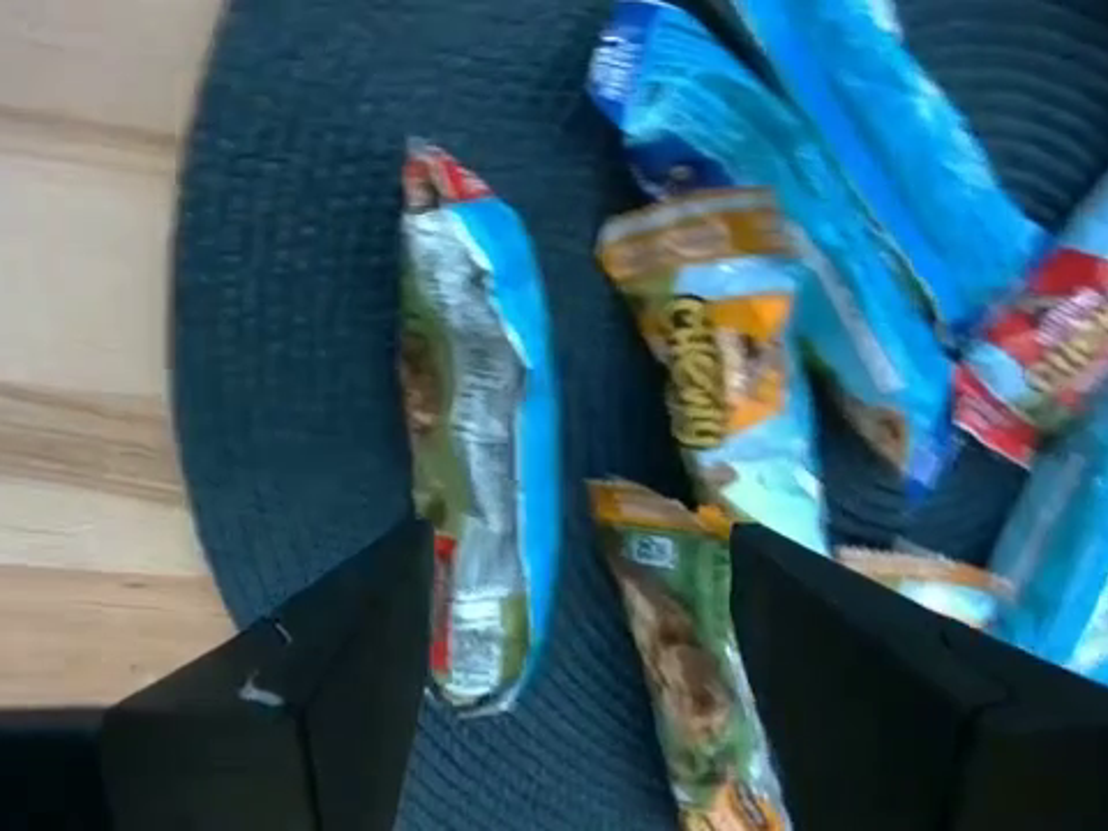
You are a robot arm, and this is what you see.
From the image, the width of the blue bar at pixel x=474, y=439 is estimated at 0.03 metres.
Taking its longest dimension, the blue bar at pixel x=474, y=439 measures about 0.12 metres.
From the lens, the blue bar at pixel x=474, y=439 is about 0.15 metres away.
